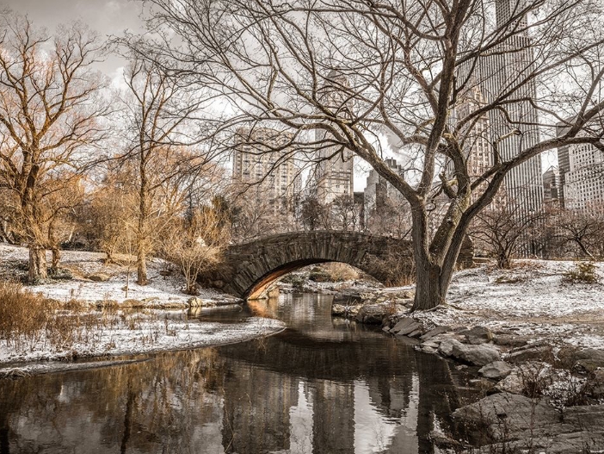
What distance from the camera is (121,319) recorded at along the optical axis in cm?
1082

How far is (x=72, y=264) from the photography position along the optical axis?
2301 cm

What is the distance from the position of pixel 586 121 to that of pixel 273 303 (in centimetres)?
1673

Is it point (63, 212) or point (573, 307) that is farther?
point (63, 212)

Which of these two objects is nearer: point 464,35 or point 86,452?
point 86,452

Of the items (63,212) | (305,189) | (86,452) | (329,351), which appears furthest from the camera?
(63,212)

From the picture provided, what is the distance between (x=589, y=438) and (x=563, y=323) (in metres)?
6.08

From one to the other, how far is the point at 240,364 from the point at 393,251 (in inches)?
494

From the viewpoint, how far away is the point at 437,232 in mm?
11001

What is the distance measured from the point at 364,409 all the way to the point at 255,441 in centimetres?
154

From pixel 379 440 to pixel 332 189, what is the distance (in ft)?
27.5

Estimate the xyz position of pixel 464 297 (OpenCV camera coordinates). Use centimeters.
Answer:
(508, 221, 1322)

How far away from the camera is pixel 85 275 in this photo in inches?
823

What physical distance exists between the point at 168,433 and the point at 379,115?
10376 millimetres

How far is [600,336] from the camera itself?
6784mm

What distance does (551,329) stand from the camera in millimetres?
7819

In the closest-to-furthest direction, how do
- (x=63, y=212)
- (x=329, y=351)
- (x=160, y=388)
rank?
(x=160, y=388)
(x=329, y=351)
(x=63, y=212)

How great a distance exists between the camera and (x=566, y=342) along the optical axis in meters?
6.63

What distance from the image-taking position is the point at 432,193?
1265 centimetres

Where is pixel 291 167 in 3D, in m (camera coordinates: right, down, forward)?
(-0.30, -1.63, 11.43)

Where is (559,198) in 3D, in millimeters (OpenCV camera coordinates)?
(13713, -1514, 22449)

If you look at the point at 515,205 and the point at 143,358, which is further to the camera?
the point at 515,205

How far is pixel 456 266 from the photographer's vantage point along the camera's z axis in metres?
18.2
